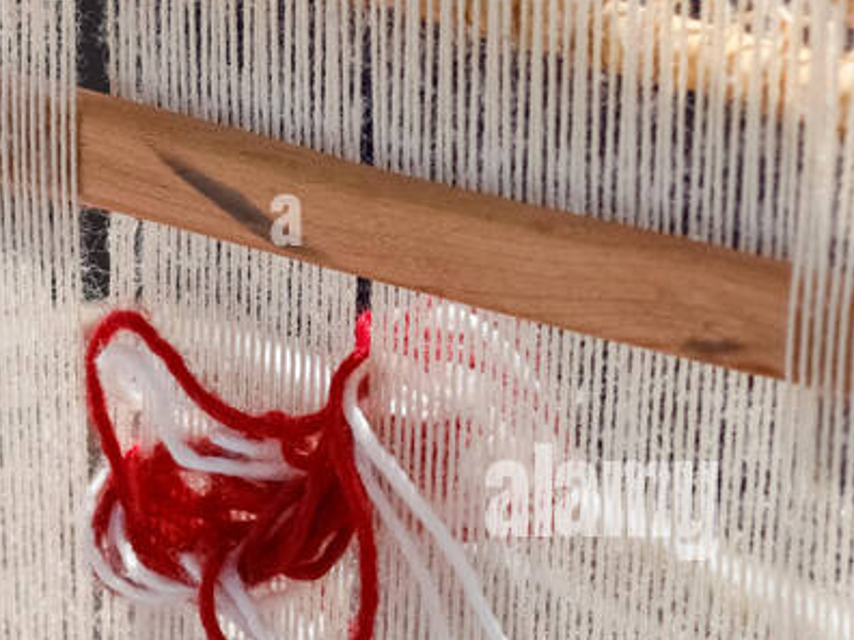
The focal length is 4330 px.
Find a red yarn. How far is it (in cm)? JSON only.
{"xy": [240, 505], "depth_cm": 75.8}
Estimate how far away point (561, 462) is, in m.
0.72
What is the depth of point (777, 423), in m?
0.69
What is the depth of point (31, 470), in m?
0.79
